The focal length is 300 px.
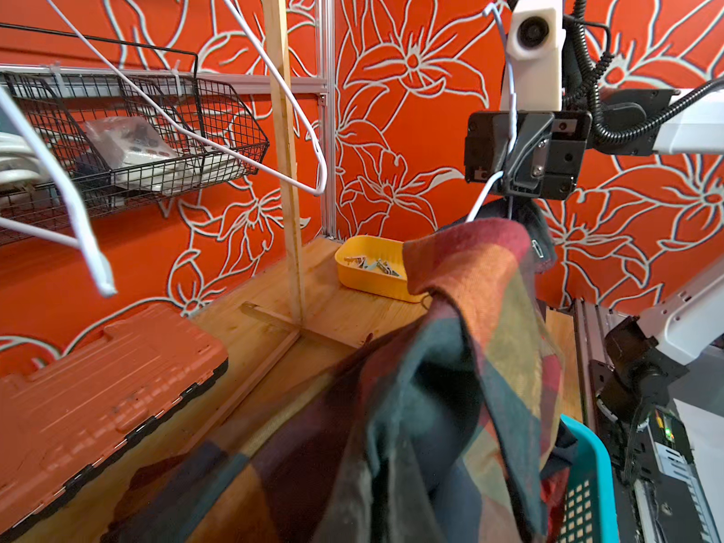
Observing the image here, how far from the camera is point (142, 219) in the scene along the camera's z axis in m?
0.543

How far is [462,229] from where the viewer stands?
13.3 cm

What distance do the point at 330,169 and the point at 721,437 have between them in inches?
38.37

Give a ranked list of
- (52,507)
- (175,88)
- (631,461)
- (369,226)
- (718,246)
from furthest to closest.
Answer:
(369,226)
(718,246)
(175,88)
(631,461)
(52,507)

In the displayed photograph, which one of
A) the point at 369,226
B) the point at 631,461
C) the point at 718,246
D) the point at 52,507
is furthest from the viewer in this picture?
the point at 369,226

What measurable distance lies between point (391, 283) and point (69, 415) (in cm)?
52.2

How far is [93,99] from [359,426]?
1.808 feet

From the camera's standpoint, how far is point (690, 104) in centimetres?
26.0

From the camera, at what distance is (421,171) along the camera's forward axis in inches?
31.40

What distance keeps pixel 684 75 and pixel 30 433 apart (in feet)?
3.475

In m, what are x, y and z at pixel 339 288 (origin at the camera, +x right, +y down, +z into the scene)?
(-0.049, 0.035, 0.736)

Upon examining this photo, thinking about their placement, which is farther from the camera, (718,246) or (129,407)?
(718,246)

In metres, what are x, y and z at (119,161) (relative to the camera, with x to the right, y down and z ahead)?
(-0.279, -0.120, 0.371)

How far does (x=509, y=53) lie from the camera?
8.70 inches

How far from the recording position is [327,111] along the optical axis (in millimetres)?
847

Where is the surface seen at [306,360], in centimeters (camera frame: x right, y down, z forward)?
(-9.5, 14.7, 55.3)

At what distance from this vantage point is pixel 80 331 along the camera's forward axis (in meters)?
0.512

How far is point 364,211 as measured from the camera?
3.110ft

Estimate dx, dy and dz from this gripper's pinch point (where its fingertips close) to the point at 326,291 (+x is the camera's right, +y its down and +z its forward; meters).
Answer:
(-0.087, -0.006, 0.629)

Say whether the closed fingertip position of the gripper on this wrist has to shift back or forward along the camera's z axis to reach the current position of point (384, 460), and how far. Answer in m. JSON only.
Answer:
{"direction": "back", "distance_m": 0.026}

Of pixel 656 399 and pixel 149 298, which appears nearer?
pixel 656 399

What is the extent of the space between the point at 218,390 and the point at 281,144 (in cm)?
36.3

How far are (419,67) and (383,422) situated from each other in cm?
80.0

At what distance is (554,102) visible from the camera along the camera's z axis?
23.8 centimetres

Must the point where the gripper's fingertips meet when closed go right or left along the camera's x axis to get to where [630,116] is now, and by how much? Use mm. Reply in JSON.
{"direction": "right", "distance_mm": 261}

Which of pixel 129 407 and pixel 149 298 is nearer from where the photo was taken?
pixel 129 407

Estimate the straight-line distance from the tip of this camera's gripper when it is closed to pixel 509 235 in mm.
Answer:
86
